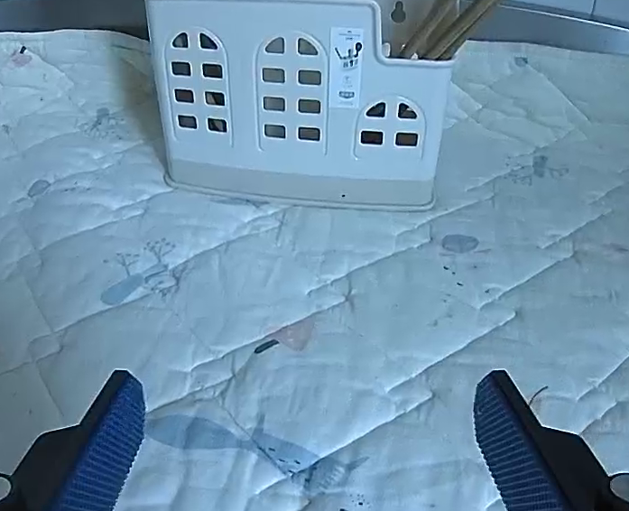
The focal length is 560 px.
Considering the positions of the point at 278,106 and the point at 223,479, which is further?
the point at 278,106

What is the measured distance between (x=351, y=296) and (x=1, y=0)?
48.3 cm

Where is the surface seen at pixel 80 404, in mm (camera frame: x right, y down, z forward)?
(-113, 73, 247)

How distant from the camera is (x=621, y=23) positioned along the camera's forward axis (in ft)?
1.355

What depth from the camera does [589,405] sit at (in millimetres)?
246

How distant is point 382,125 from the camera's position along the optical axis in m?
0.338

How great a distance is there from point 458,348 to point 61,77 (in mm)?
451

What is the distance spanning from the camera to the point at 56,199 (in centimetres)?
37.6

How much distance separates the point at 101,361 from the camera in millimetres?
267

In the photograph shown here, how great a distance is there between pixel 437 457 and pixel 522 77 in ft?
1.098

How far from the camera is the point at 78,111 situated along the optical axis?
48.7cm

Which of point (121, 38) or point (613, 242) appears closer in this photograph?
point (613, 242)

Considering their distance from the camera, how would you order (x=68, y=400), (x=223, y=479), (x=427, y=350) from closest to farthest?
1. (x=223, y=479)
2. (x=68, y=400)
3. (x=427, y=350)

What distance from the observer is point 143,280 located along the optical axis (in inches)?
12.36

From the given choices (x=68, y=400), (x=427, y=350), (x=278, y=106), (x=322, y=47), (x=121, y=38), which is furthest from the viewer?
(x=121, y=38)

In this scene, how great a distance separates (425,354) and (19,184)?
32.8 cm

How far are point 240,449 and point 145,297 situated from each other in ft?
0.370

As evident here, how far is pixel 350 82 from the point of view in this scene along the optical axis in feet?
1.048

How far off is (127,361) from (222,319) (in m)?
0.056

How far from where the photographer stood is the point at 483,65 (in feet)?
1.418

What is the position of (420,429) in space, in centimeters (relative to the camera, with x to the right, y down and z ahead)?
(4.9, 7.9, 24.2)

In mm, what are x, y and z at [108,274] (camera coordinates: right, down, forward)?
(-123, 12, 316)

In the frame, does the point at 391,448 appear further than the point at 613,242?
No
